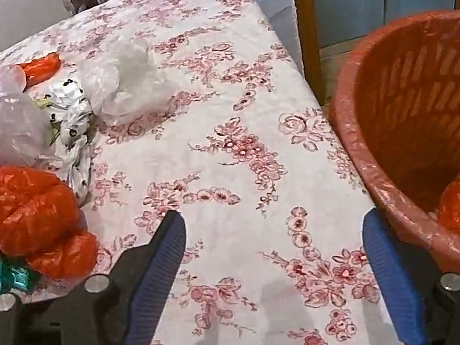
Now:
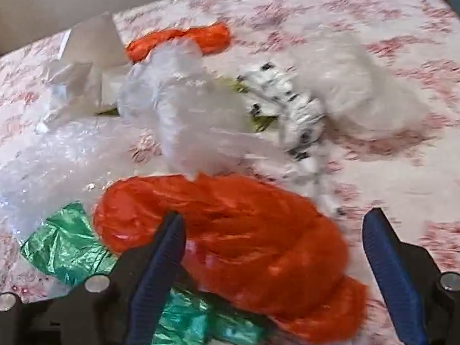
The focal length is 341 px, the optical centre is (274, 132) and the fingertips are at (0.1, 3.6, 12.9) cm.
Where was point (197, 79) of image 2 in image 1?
[12, 97]
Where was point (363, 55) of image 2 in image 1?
[131, 56]
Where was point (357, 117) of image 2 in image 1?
[106, 109]
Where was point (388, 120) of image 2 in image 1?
[128, 106]
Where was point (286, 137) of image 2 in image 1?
[62, 134]
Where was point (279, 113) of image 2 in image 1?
[64, 117]
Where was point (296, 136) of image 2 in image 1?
[67, 132]
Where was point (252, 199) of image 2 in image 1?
[9, 179]
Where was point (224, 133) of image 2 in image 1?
[24, 139]
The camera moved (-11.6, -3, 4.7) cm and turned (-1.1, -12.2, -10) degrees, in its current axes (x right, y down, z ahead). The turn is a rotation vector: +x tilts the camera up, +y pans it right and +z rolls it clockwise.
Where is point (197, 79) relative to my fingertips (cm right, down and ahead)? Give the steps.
Match in image 1: (12, 97)
Lens distortion: too large to triangulate
Depth ~ 19.5 cm
Right of the camera = (x - centre x) * depth / focal length = (197 - 274) * 19.5 / 341 = -4.4 cm
Down from the camera = (y - centre y) * depth / focal length = (79 - 132) * 19.5 / 341 = -3.0 cm
From the fingertips = (right, down, depth) - fingertips = (-4.4, -3.0, 19.5) - (0.1, 3.6, 12.9) = (-4.5, -6.6, 6.6) cm
Between the fingers? no
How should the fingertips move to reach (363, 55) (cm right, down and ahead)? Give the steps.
Match in image 1: (131, 56)
Lens distortion: too large to triangulate
Depth ~ 23.3 cm
Right of the camera ~ 6.3 cm
Down from the camera ~ -5.5 cm
From the fingertips = (right, down, depth) - fingertips = (6.3, -5.5, 23.3) - (0.1, 3.6, 12.9) = (6.2, -9.1, 10.4) cm
Between the fingers? no
